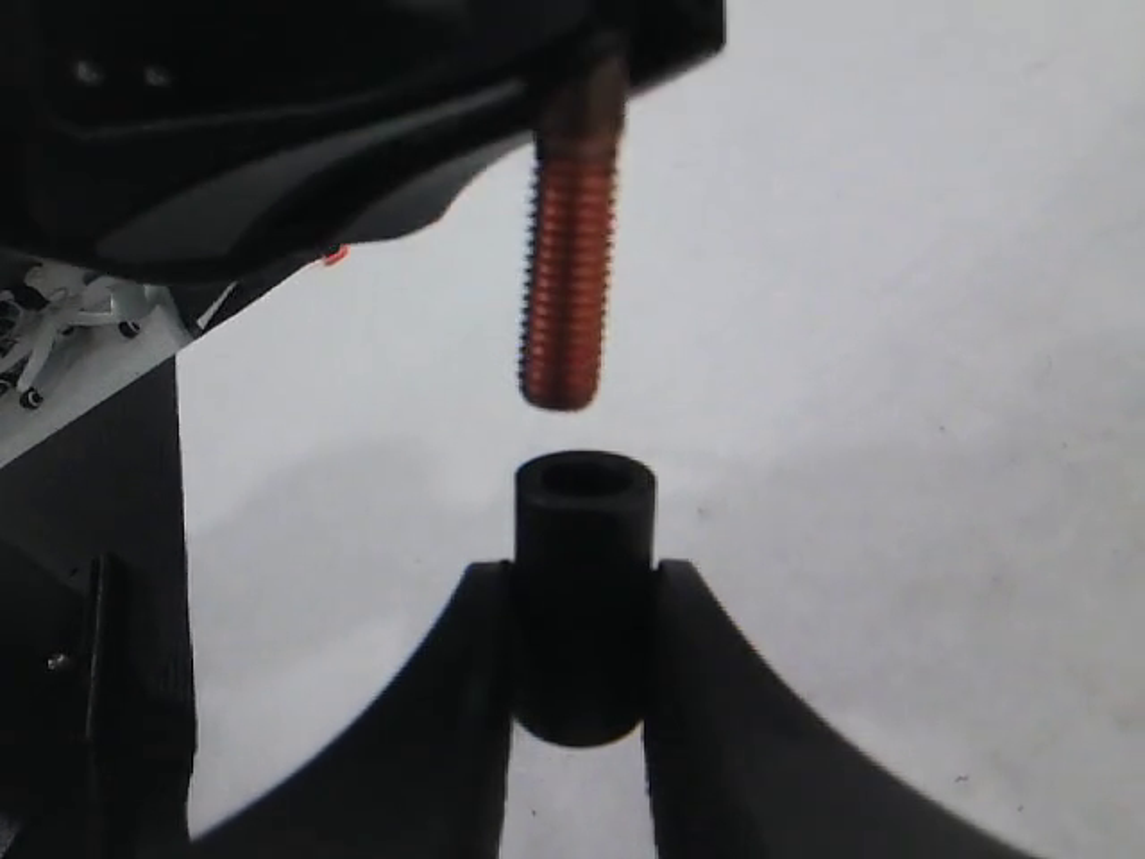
The camera depth at the black sleeve near 582,600 is 10.3 cm.
Measured across, the black sleeve near 582,600 comes to 1.7 cm.
The overall length of the black sleeve near 582,600 works out to 3.6 cm.
